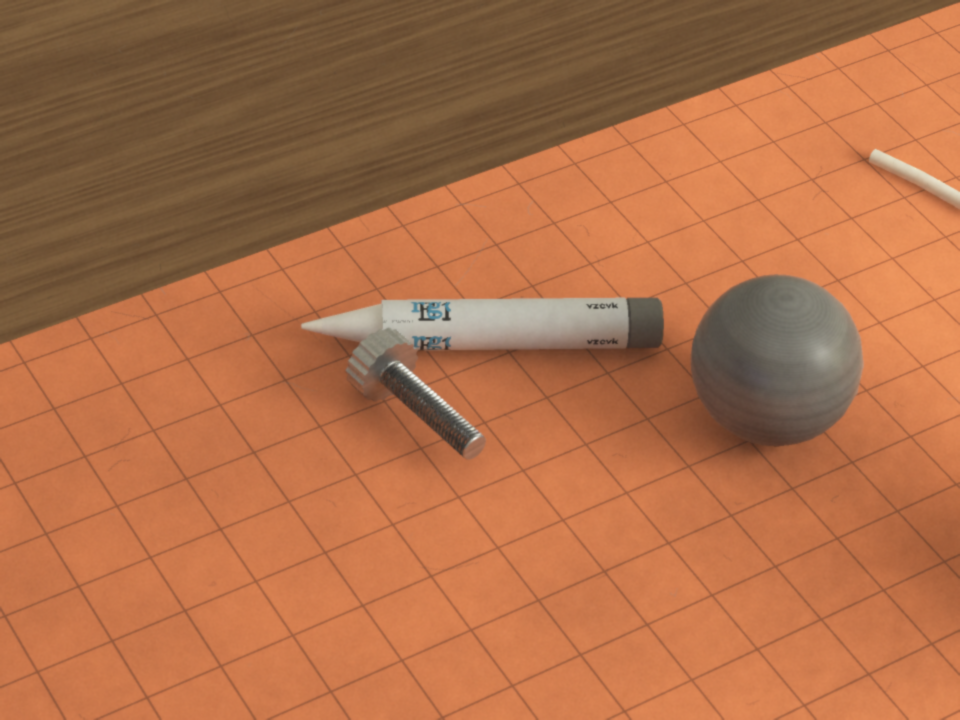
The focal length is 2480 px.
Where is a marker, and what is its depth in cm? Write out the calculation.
Location: (507, 323)
Edges: (302, 326), (663, 322)
Span in the image = √((663 - 302)² + (326 - 322)²) = 361 px
True span ≈ 12.4 cm
Depth = focal length × true span / span in the image = 2480 × 12.4 / 361 = 85.2 cm
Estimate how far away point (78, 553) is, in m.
0.78
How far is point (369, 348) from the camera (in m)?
0.82
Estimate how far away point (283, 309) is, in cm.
86.7
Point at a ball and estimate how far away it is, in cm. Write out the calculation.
Location: (776, 360)
Edges: (691, 360), (862, 360)
Span in the image = 862 - 691 = 171 px
True span ≈ 5.5 cm
Depth = focal length × true span / span in the image = 2480 × 5.5 / 171 = 79.8 cm
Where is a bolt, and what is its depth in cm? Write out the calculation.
Location: (394, 375)
Edges: (359, 344), (480, 452)
Span in the image = √((480 - 359)² + (452 - 344)²) = 162 px
True span ≈ 5.6 cm
Depth = focal length × true span / span in the image = 2480 × 5.6 / 162 = 85.7 cm
